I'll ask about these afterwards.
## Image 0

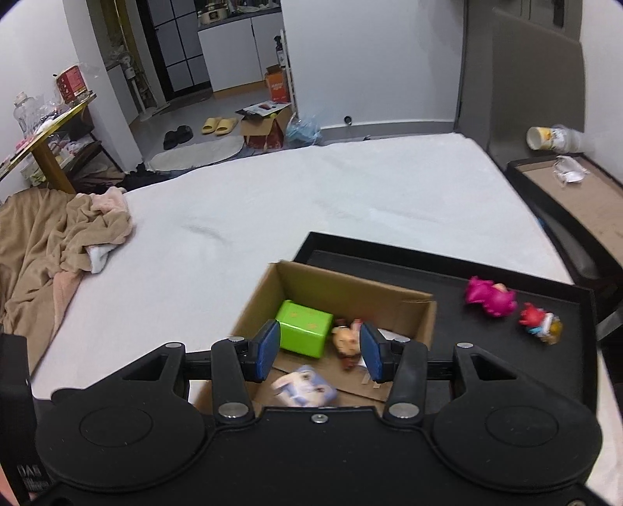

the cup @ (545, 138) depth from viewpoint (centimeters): 53.9
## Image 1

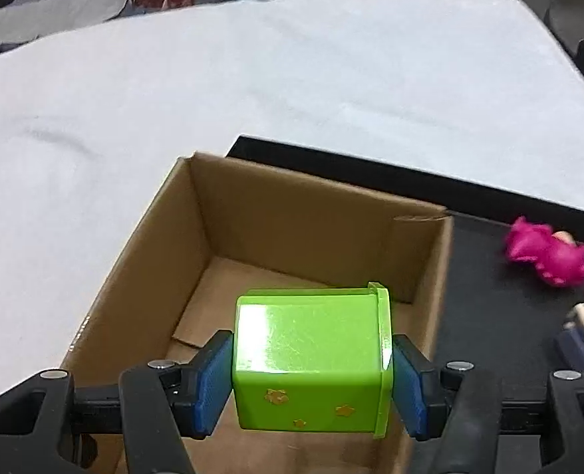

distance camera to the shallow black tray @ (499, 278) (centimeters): 34.3
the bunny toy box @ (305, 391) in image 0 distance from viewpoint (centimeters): 23.9
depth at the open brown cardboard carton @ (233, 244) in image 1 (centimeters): 33.0
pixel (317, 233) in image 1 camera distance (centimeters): 29.5
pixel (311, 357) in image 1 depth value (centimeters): 12.2
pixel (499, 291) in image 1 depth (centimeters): 33.6
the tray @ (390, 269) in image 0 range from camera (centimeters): 38.2
